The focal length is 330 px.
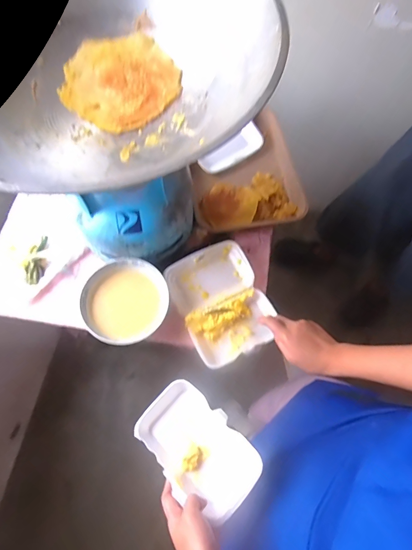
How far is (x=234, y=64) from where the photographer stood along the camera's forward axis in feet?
1.38

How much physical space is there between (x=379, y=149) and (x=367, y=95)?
10.29 inches

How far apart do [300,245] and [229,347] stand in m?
0.91

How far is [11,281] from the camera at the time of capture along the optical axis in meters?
0.71

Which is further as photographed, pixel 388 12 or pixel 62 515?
pixel 62 515

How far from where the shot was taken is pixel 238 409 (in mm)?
1283

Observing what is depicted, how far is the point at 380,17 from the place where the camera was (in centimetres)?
82.0

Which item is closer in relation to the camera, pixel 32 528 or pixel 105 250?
pixel 105 250

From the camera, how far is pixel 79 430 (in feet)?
4.18

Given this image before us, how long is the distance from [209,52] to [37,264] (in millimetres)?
541

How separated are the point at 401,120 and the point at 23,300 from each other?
54.12 inches

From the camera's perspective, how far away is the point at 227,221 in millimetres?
774

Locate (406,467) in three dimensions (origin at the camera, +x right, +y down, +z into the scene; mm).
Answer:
(139, 134, 231)

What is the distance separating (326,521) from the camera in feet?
1.07

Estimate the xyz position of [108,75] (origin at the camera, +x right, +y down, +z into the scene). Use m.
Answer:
(-0.139, -0.285, 0.475)

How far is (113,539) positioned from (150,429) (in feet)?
3.34

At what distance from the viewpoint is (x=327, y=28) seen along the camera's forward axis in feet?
3.46

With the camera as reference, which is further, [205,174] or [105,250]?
[205,174]

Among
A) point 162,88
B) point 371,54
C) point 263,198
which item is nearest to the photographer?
point 162,88

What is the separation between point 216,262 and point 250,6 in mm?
442

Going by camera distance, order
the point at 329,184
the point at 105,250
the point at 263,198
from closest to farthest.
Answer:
the point at 105,250, the point at 263,198, the point at 329,184

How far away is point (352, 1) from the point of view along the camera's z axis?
93.7 centimetres

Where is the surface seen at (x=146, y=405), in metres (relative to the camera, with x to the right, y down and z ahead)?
(-0.232, 0.509, 1.297)
